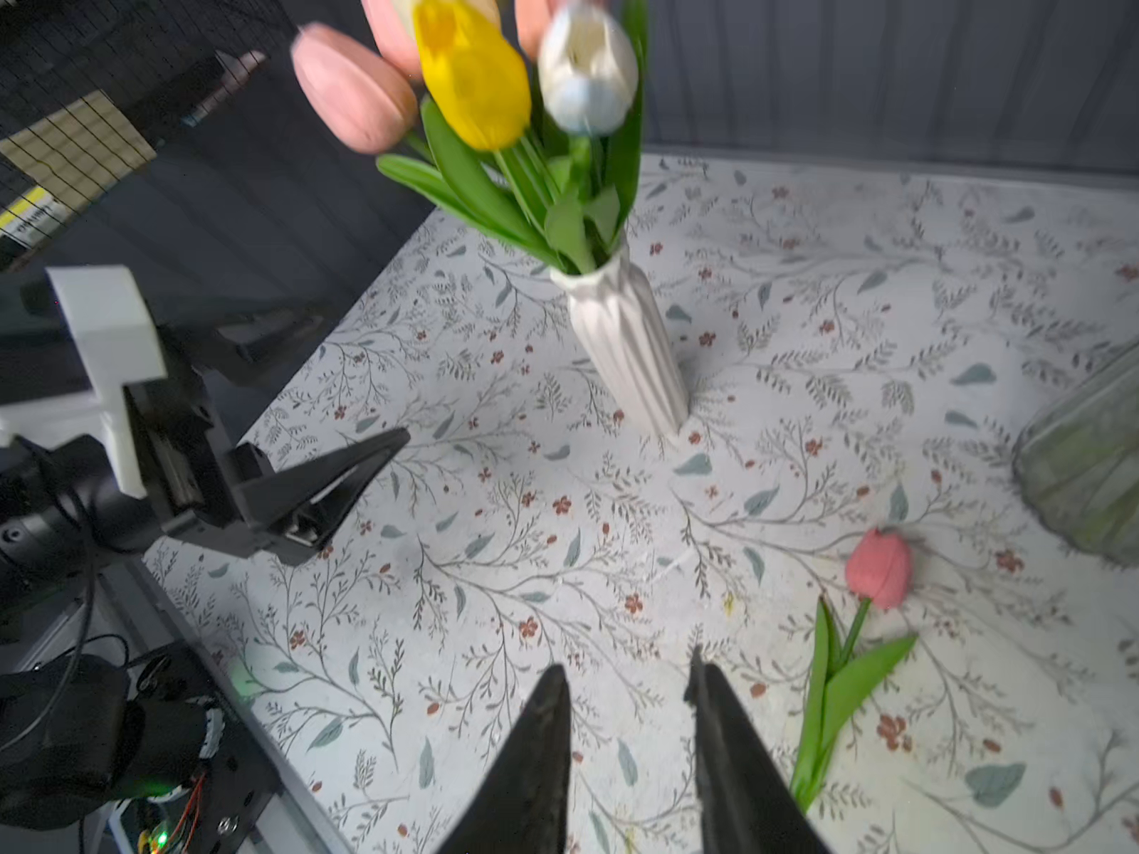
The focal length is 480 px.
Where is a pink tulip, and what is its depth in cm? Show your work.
Position in the image: (361, 96)
Edge pixels: (322, 118), (376, 54)
Apparent size = sqrt((376 - 322)**2 + (118 - 54)**2) = 84 px
Real size ~ 3.2 cm
Distance from the camera = focal length * real size / apparent size = 480 * 3.2 / 84 = 18.3 cm
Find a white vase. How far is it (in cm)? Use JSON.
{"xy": [612, 307], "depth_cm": 30.1}
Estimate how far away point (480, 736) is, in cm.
35.4
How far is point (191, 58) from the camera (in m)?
0.412
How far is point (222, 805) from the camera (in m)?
0.377
